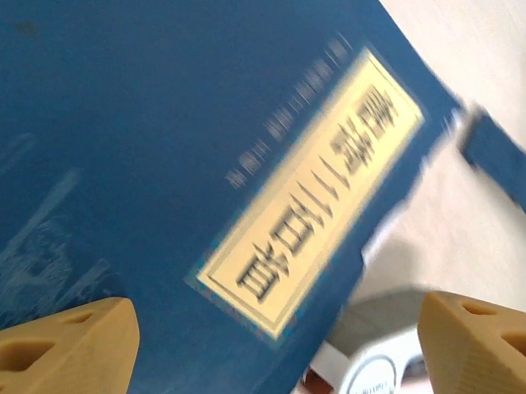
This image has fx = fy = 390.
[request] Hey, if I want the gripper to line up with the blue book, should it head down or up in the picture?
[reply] Up.
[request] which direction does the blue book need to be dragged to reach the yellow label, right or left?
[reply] Right.
